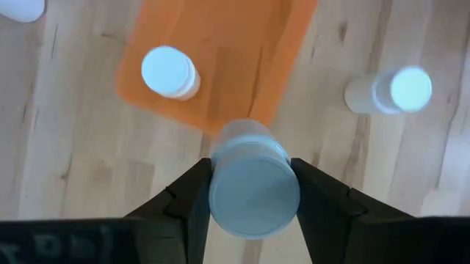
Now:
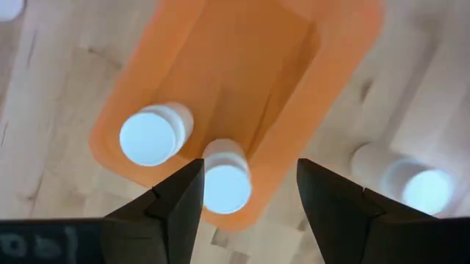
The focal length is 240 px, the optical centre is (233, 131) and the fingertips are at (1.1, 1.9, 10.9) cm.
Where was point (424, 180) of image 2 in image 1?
[406, 76]
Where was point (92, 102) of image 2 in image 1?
[109, 76]
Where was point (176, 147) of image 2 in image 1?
[190, 83]
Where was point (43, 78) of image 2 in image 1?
[66, 63]
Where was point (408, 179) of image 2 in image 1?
[392, 79]
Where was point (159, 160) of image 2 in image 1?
[179, 89]
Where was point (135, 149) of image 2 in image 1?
[157, 80]
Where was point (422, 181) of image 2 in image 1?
[404, 77]
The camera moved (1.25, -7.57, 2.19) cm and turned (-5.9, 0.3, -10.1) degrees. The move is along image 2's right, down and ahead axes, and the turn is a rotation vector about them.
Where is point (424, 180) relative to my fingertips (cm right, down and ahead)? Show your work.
In image 1: (406, 76)
Lens distortion: small
Without the rotation = (406, 76) rotated by (5.9, -0.3, 10.1) degrees = (417, 82)
Disparity in y = 82 − 180 = -98 px
Pixels from centre = 82 − 131 = -49 px
Depth = (focal length × move down − pixels from centre × move ahead) ÷ disparity = (240 × (-7.57) − (-49) × 2.19) ÷ (-98) = (-1816.8 − (-107.31)) ÷ (-98) = -1709.49 ÷ (-98) = 17.4 cm
Right of the camera ≈ 14.1 cm
Down from the camera ≈ 3.6 cm
From the fingertips = (right, down, depth) − fingertips = (14.1, 3.6, 17.4) − (1.1, 1.9, 10.9) = (13.0, 1.7, 6.5) cm
If I closed now, would that point be between the fingertips? no
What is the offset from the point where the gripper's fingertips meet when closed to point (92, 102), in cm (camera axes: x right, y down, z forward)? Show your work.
In image 1: (109, 76)
Lens distortion: small
Without the rotation = (109, 76) rotated by (5.9, -0.3, 10.1) degrees = (117, 27)
Disparity in y = 27 − 102 = -75 px
Pixels from centre = 27 − 131 = -104 px
Depth = (focal length × move down − pixels from centre × move ahead) ÷ disparity = (240 × (-7.57) − (-104) × 2.19) ÷ (-75) = (-1816.8 − (-227.76)) ÷ (-75) = -1589.04 ÷ (-75) = 21.2 cm
Right of the camera ≈ -12.6 cm
Down from the camera ≈ -2.7 cm
From the fingertips = (right, down, depth) − fingertips = (-12.6, -2.7, 21.2) − (1.1, 1.9, 10.9) = (-13.7, -4.6, 10.3) cm
If I closed now, would that point be between the fingertips? no
